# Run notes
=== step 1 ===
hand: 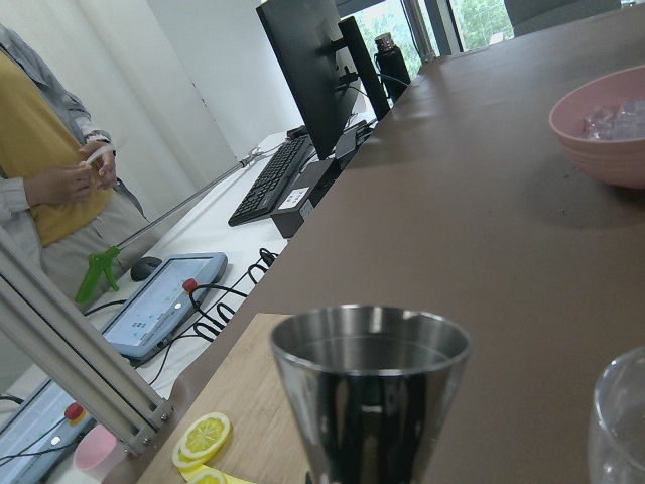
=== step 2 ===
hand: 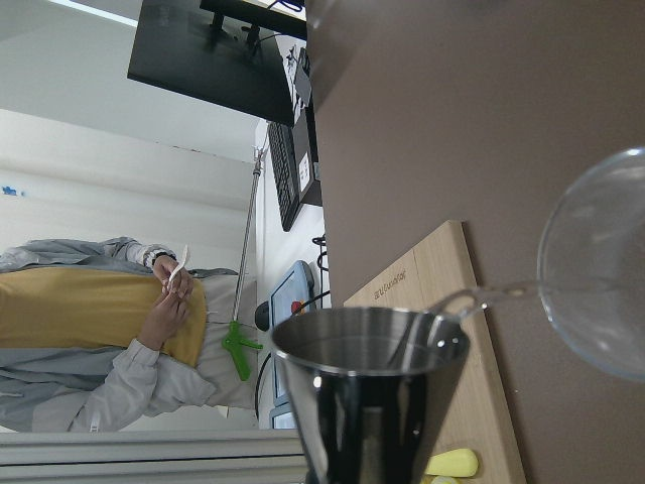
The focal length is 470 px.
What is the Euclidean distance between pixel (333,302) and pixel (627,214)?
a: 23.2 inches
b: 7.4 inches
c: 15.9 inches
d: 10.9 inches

a

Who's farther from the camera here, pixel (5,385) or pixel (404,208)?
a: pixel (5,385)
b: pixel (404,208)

a

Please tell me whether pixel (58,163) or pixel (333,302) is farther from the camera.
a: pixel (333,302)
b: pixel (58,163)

b

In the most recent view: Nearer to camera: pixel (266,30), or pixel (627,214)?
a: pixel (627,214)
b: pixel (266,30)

a

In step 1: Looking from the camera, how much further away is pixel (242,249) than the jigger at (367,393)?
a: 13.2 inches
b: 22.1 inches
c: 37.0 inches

c

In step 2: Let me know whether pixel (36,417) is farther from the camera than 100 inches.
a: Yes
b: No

b

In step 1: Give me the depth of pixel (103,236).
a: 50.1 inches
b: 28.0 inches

a

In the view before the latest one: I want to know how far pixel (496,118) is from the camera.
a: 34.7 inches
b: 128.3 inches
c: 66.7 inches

a

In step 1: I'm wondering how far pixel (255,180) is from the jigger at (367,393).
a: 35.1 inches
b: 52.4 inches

b

